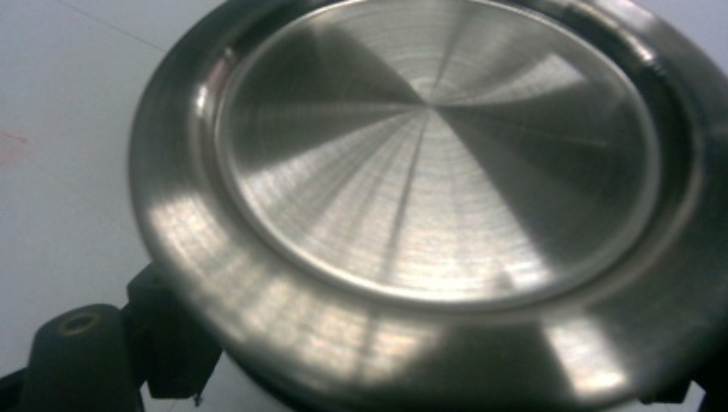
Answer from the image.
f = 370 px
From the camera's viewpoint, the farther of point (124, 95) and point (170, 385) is point (124, 95).
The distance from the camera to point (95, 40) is 230 millimeters.
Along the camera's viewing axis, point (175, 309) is 64 millimeters out.
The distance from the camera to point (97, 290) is 146 millimeters.
